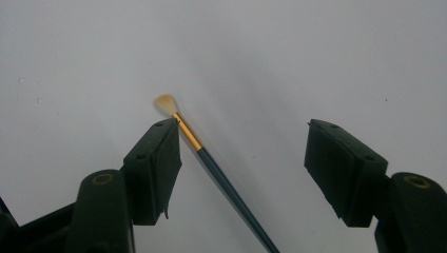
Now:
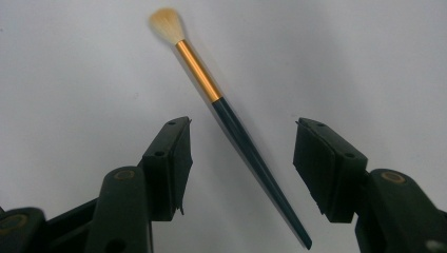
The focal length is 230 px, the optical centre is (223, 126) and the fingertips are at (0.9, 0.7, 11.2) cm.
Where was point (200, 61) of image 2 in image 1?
[188, 125]
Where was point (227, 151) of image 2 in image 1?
[208, 185]
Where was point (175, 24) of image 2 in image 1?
[171, 103]
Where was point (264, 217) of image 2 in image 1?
[243, 239]
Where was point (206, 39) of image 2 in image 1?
[191, 111]
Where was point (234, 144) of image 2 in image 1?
[214, 180]
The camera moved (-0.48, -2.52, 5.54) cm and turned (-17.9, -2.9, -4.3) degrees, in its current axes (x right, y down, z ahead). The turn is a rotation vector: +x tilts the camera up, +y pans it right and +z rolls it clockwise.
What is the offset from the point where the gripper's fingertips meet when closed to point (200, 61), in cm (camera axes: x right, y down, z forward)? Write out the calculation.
Match in image 1: (188, 125)
Lens distortion: small
Corrected for the turn = (188, 125) rotated by (17.9, 2.9, 4.3) degrees = (201, 49)
Parallax in y = 49 - 61 = -12 px
Pixels from centre = 49 - 126 = -77 px
Depth = (focal length * move down - pixels from centre * move ahead) / parallax = (230 * (-2.52) - (-77) * 5.54) / (-12) = (-579.6 - (-426.58)) / (-12) = -153.02 / (-12) = 12.8 cm
Right of the camera = (x - centre x) * depth / focal length = (200 - 223) * 12.8 / 230 = -1.3 cm
Down from the camera = (y - centre y) * depth / focal length = (61 - 126) * 12.8 / 230 = -3.6 cm
From the fingertips = (right, down, depth) - fingertips = (-1.3, -3.6, 12.8) - (0.9, 0.7, 11.2) = (-2.2, -4.3, 1.6) cm
If I closed now, would that point be between the fingertips? no
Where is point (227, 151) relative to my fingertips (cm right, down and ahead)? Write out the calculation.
Match in image 1: (208, 185)
Lens distortion: small
Corrected for the turn = (208, 185) rotated by (17.9, 2.9, 4.3) degrees = (218, 111)
Parallax in y = 111 - 151 = -40 px
Pixels from centre = 111 - 126 = -15 px
Depth = (focal length * move down - pixels from centre * move ahead) / parallax = (230 * (-2.52) - (-15) * 5.54) / (-40) = (-579.6 - (-83.1)) / (-40) = -496.5 / (-40) = 12.4 cm
Right of the camera = (x - centre x) * depth / focal length = (227 - 223) * 12.4 / 230 = 0.2 cm
Down from the camera = (y - centre y) * depth / focal length = (151 - 126) * 12.4 / 230 = 1.3 cm
From the fingertips = (right, down, depth) - fingertips = (0.2, 1.3, 12.4) - (0.9, 0.7, 11.2) = (-0.7, 0.6, 1.2) cm
If I closed now, would that point be between the fingertips? maybe
